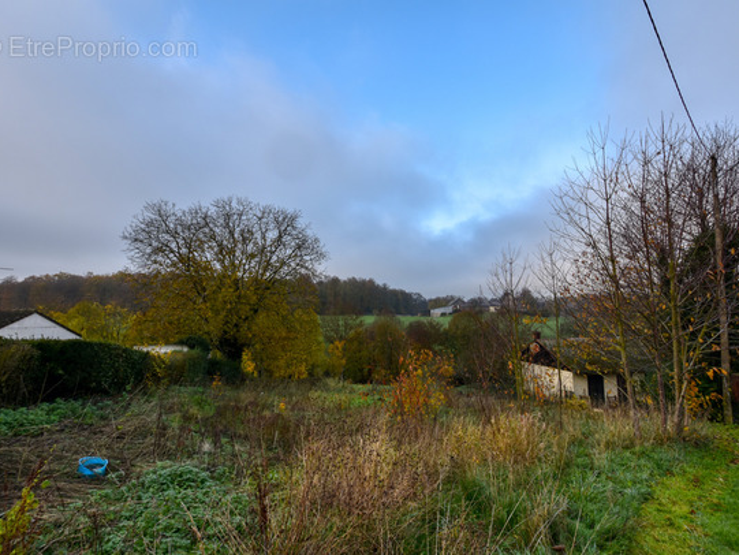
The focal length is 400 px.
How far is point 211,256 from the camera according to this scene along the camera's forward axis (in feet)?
59.1

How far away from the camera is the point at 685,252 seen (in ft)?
22.8

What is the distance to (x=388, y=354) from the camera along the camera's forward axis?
2653cm

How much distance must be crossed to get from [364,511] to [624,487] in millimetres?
3061

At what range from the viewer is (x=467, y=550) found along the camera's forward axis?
2.33 meters

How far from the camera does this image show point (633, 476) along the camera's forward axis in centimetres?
422

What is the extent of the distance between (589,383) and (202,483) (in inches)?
962

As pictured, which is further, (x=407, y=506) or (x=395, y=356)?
(x=395, y=356)

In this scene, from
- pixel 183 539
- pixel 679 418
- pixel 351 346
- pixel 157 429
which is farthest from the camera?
pixel 351 346

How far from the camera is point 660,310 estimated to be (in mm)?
6905

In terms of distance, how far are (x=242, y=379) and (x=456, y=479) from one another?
14.9m

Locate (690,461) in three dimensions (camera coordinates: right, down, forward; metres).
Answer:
(4.08, 2.34, 4.99)

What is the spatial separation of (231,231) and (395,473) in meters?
17.3

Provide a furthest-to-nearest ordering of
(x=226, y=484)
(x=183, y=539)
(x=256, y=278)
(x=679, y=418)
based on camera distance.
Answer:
1. (x=256, y=278)
2. (x=679, y=418)
3. (x=226, y=484)
4. (x=183, y=539)

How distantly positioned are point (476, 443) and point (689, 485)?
2165mm

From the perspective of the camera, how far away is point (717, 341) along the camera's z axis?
9656 millimetres

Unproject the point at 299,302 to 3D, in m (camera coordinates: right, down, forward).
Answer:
(-3.43, 1.26, 19.49)

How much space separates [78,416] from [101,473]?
10.6 ft

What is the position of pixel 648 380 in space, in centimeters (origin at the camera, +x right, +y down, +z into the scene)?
(739, 275, 1041)

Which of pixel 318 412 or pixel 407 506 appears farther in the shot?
pixel 318 412

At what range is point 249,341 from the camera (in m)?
18.1

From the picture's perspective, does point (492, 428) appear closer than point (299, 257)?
Yes

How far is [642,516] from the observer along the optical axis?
3286 millimetres
